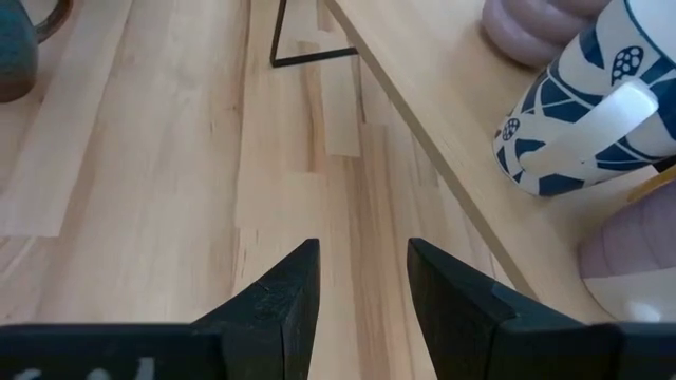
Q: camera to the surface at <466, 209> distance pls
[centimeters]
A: 23.0 centimeters
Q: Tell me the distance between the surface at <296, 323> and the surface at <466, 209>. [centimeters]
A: 19.0 centimeters
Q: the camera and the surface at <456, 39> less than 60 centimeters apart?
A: Yes
